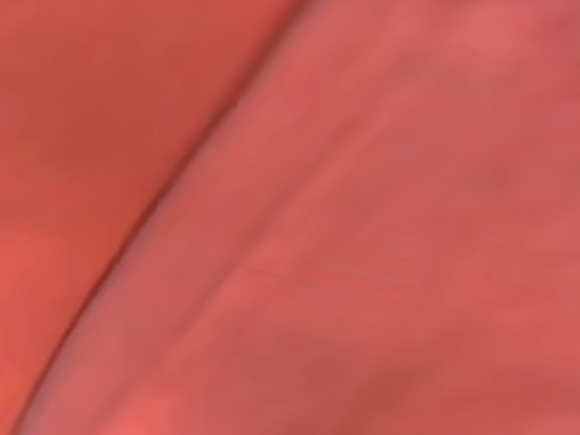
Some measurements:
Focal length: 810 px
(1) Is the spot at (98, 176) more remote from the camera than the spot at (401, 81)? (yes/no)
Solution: yes
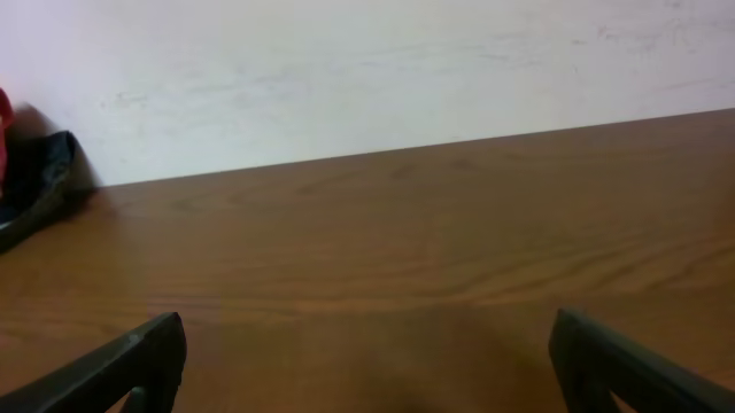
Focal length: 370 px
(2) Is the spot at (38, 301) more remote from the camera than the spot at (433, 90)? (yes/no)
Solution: no
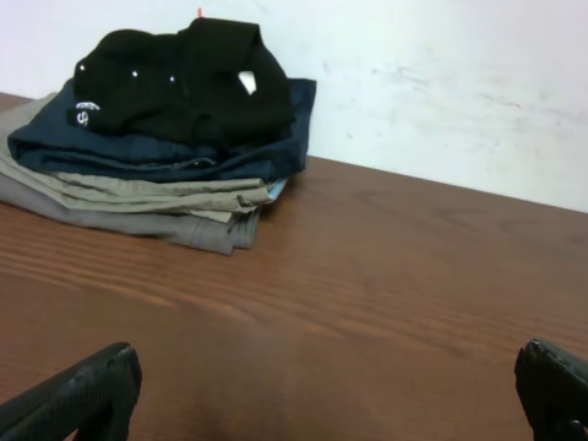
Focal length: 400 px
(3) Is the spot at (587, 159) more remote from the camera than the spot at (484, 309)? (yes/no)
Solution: yes
